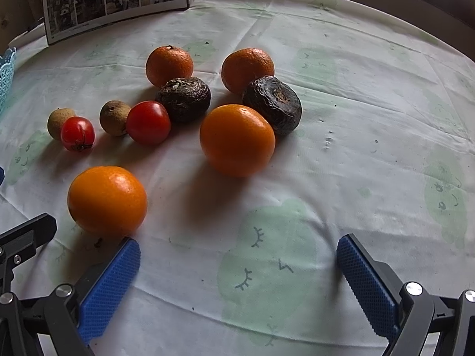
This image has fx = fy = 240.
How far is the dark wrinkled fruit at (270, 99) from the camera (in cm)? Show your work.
Real size ≈ 3.8 cm
Opposite edges: (252, 82), (298, 124)
Size in the image = √((298 − 252)² + (124 − 82)²) = 62 px
Depth = focal length × real size ÷ size in the image = 240 × 3.8 ÷ 62 = 14.7 cm
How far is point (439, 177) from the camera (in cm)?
13.2
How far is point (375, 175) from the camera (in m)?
0.135
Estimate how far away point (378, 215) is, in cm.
11.9
